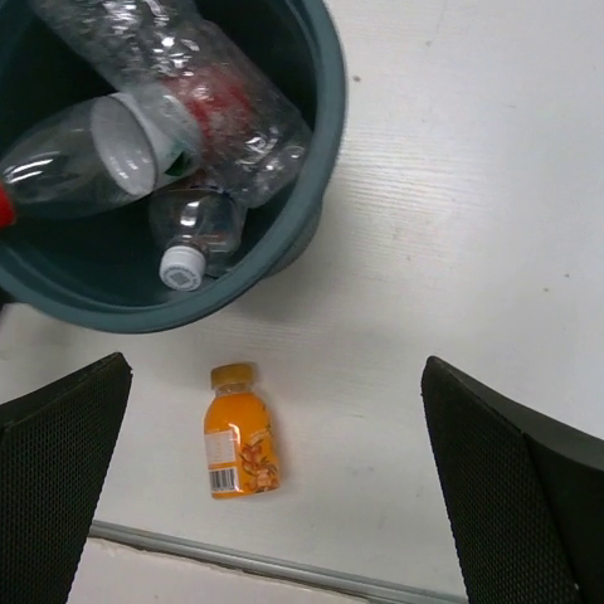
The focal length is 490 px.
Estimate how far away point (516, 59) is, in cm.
44.8
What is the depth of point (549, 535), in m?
0.07
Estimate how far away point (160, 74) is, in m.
0.25
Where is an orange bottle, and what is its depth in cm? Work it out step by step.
Pixel: (239, 443)
Endpoints: (231, 365), (247, 495)
Apparent span = sqrt((247 - 231)^2 + (495 - 365)^2) = 131 px
Physical span ≈ 11.7 cm
Depth = focal length * physical span / apparent span = 490 * 11.7 / 131 = 43.8 cm
